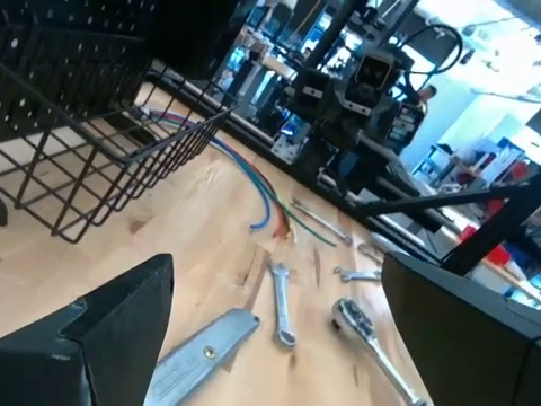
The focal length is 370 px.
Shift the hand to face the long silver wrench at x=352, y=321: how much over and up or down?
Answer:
Right 100 millimetres / down 183 millimetres.
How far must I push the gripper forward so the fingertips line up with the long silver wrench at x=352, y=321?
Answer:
Around 215 millimetres.
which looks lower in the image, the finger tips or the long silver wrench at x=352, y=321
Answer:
The long silver wrench at x=352, y=321.
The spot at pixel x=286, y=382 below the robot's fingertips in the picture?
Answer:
Yes.
